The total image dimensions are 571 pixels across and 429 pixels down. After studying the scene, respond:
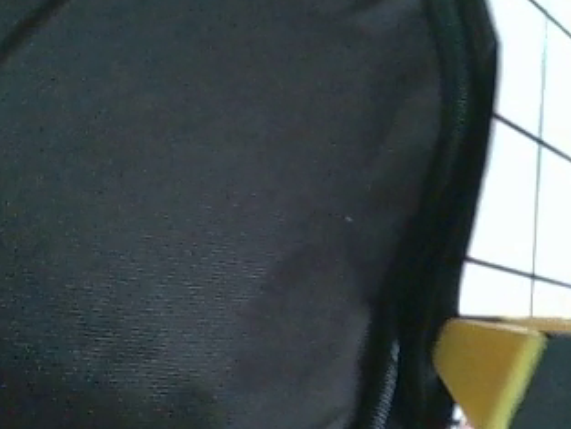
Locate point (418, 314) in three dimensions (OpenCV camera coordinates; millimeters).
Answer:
(46, 34, 244)

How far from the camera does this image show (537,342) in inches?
7.21

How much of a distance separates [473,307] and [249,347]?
0.868ft

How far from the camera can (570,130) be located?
56.6cm

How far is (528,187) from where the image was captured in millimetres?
509

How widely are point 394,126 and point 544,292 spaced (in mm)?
301

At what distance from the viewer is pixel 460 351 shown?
205 millimetres

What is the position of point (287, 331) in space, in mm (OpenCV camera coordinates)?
(1, 37, 230)

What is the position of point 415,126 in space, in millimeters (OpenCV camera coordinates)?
(51, -34, 280)

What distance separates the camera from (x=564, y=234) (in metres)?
0.550

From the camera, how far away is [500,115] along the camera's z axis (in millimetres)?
483

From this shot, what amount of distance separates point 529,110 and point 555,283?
0.133 metres

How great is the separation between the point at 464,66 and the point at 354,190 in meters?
0.074

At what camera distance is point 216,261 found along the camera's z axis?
21.5 cm

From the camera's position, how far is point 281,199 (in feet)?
0.776

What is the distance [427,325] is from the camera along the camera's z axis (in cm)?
23.8
